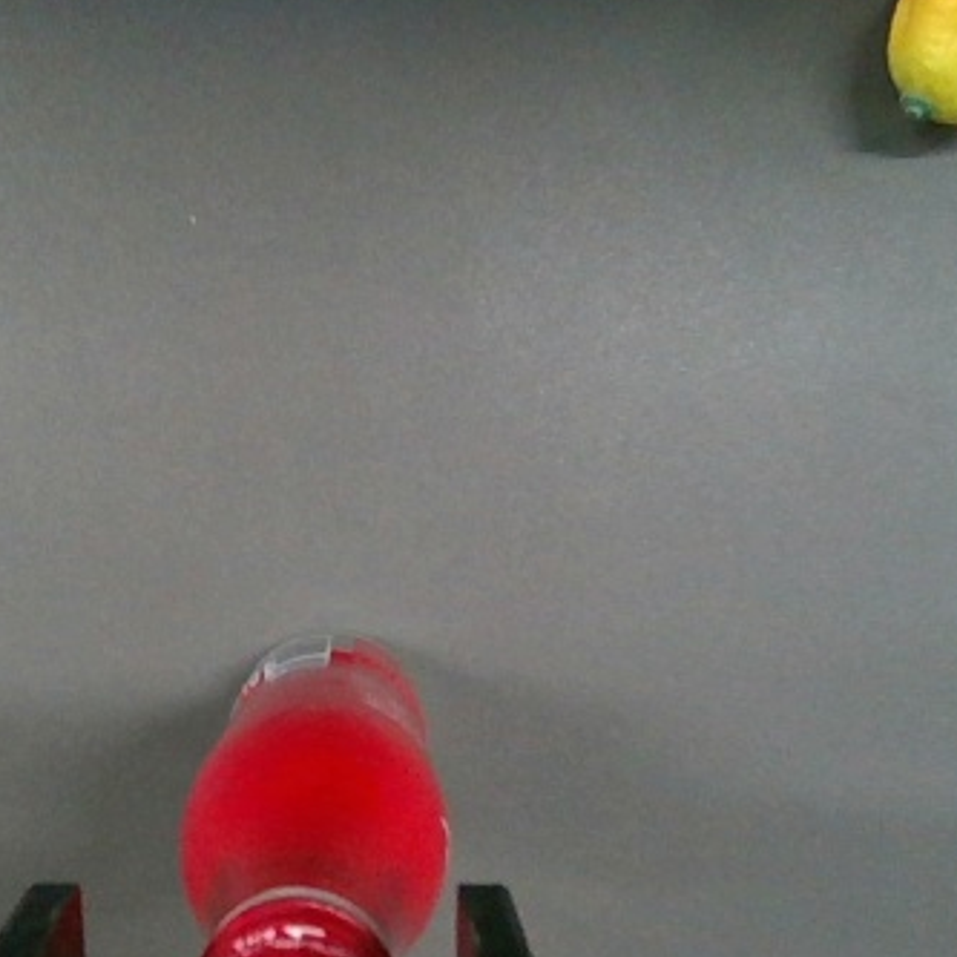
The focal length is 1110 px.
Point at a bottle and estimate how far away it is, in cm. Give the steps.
Position in the image: (314, 820)
Endpoints: (188, 892), (438, 892)
Span in pixels = 438 - 188 = 250 px
True span ≈ 4.2 cm
Distance = focal length × true span / span in pixels = 1110 × 4.2 / 250 = 18.6 cm
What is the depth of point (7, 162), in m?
0.307
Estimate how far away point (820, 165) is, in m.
0.308
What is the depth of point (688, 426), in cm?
31.4
